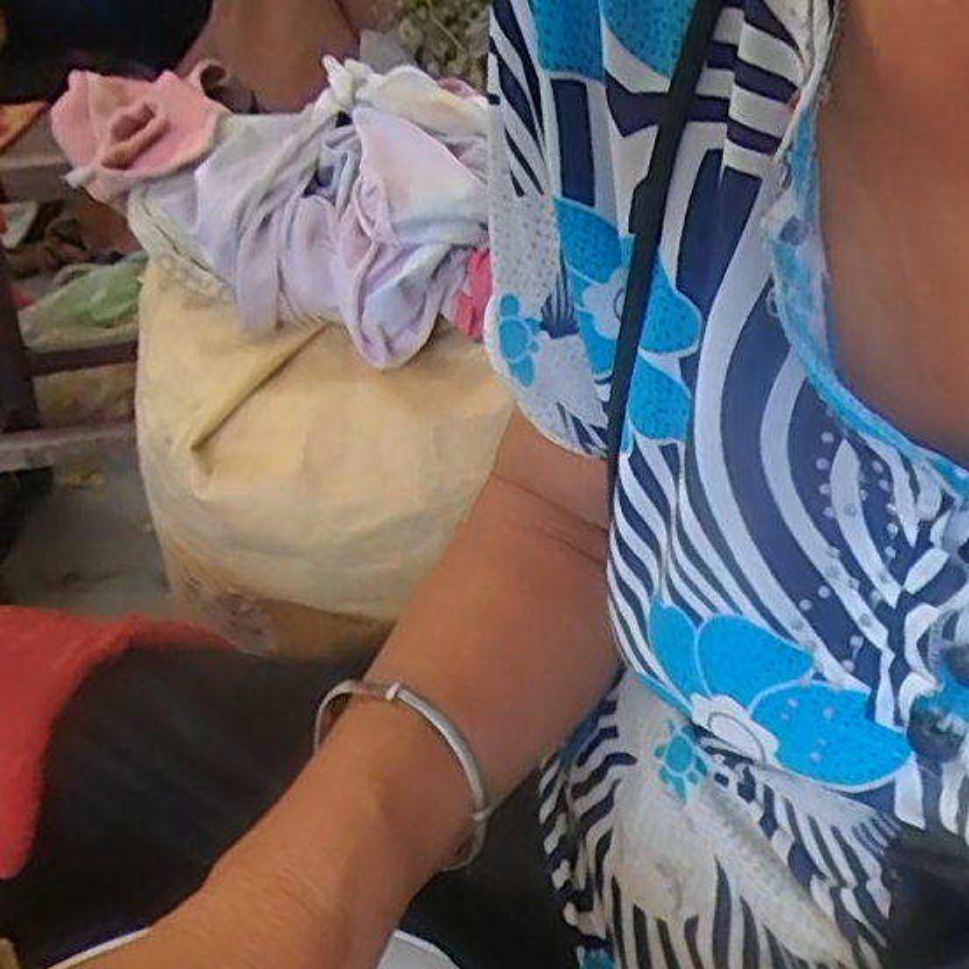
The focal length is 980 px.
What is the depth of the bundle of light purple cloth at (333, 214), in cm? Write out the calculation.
Endpoints: (141, 200), (489, 200)
True span ≈ 19.5 cm
Span in the image = 489 − 141 = 348 px
Distance = focal length × true span ÷ span in the image = 980 × 19.5 ÷ 348 = 54.9 cm
